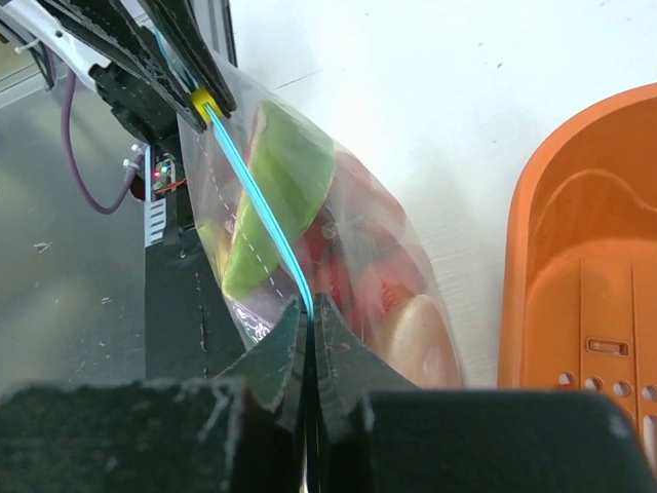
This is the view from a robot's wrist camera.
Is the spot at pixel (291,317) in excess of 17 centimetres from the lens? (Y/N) N
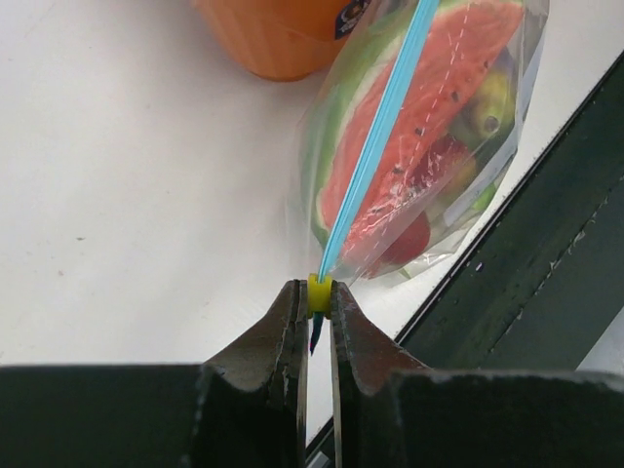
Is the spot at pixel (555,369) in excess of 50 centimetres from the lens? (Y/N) N
